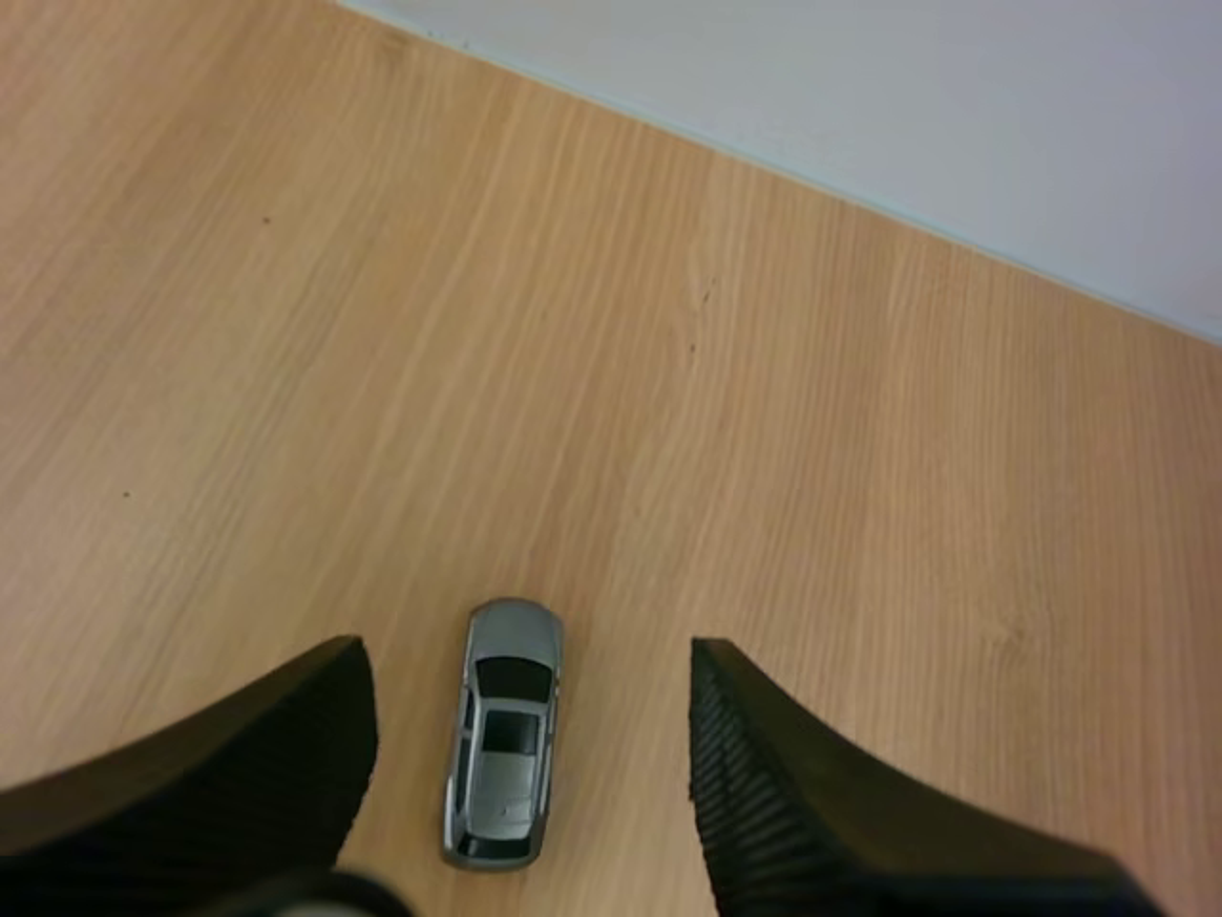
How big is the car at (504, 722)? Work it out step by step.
Actual size ≈ 6.6 cm
Edges: (490, 868), (516, 598)
Apparent size = √((516 − 490)² + (868 − 598)²) = 271 px
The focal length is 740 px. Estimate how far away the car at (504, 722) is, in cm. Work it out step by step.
Depth = focal length × actual size / apparent size = 740 × 6.6 / 271 = 18.0 cm
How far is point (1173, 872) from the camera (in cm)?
23.5
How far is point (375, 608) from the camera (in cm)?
20.8
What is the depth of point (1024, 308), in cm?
31.0
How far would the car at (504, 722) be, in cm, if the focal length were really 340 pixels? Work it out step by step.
Depth = focal length × actual size / apparent size = 340 × 6.6 / 271 = 8.3 cm
